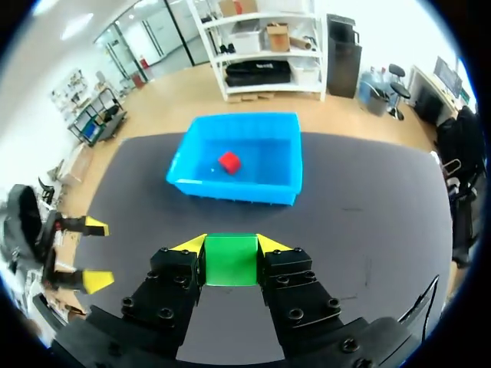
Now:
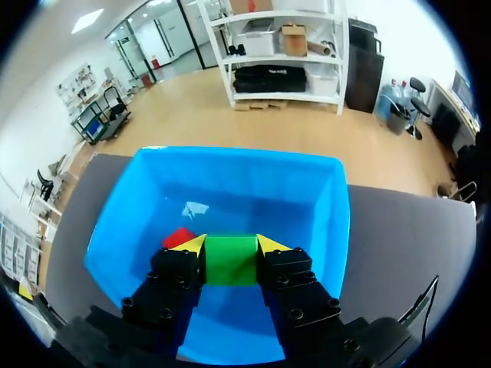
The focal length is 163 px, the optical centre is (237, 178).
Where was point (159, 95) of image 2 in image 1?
[152, 93]
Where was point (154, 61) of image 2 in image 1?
[142, 61]
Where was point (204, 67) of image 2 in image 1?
[194, 64]
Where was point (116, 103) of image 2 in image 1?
[112, 104]
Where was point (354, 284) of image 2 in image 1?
[322, 177]
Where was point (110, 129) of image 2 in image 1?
[107, 130]
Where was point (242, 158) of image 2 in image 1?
[256, 117]
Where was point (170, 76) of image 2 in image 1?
[160, 74]
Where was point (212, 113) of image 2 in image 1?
[207, 107]
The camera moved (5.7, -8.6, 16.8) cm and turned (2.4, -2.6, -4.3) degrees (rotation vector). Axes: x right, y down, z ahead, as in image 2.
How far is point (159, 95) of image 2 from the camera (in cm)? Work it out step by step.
In image 1: (152, 93)
Lens distortion: too large to triangulate
Depth ≈ 244.7 cm
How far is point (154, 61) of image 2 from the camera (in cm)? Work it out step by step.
In image 1: (142, 61)
Lens distortion: too large to triangulate
Depth ≈ 265.6 cm
